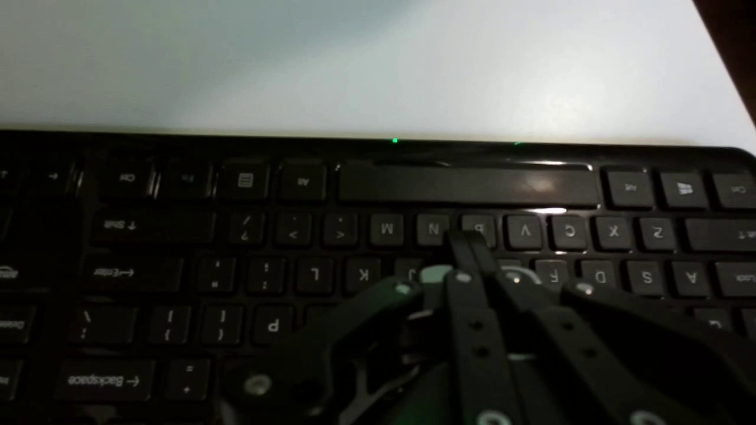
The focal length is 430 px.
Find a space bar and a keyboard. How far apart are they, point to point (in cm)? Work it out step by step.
Space bar: at (467, 185), depth ≈ 18.5 cm
Keyboard: at (386, 230), depth ≈ 17.7 cm
Offset in the image plane ≈ 3.9 cm
Depth offset = 18.5 - 17.7 = 0.8 cm
Distance = √(offset in the image plane² + depth offset²) = √(3.9² + 0.8²) = 4.0 cm
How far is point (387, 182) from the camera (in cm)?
18.4
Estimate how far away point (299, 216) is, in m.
0.178
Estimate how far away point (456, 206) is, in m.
0.184
